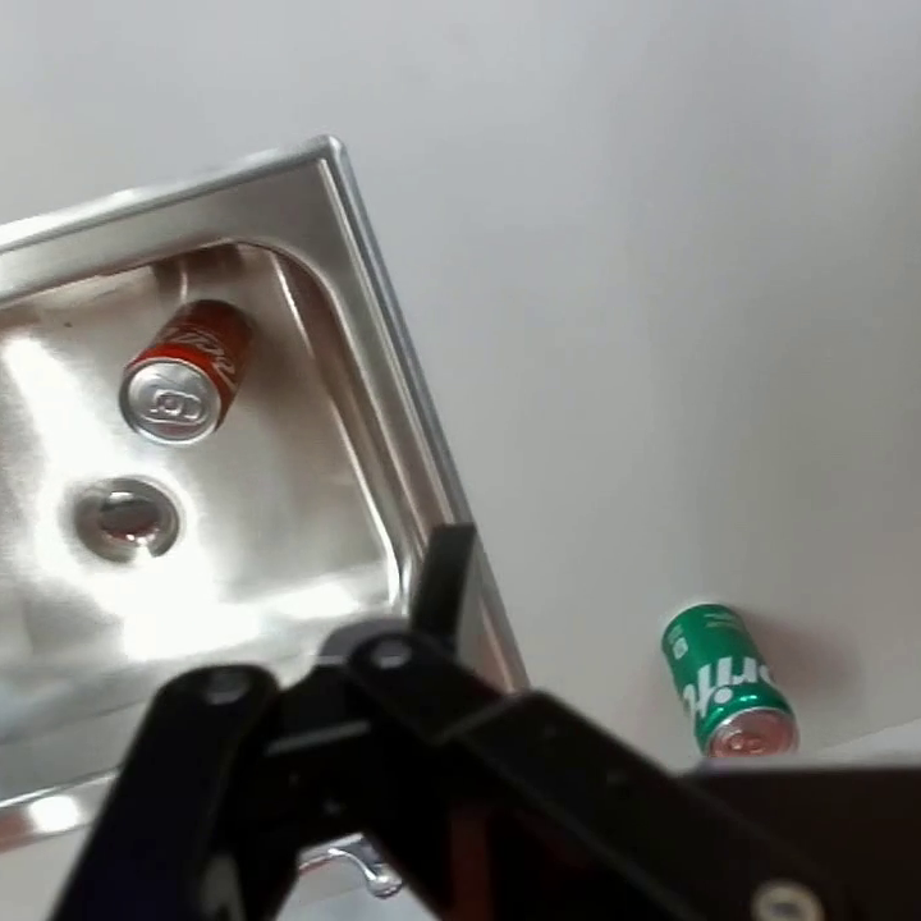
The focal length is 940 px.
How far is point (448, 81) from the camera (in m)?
0.456
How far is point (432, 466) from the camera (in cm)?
53.7
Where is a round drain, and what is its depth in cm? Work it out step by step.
Position in the image: (127, 522)
Edges: (76, 527), (176, 510)
Size in the image = √((176 − 76)² + (527 − 510)²) = 101 px
Real size ≈ 6.8 cm
Depth = focal length × real size / size in the image = 940 × 6.8 / 101 = 63.3 cm
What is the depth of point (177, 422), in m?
0.515
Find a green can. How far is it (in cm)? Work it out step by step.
Position in the image: (741, 714)
Edges: (682, 702), (768, 667)
Size in the image = √((768 − 682)² + (702 − 667)²) = 93 px
Real size ≈ 5.4 cm
Depth = focal length × real size / size in the image = 940 × 5.4 / 93 = 54.6 cm
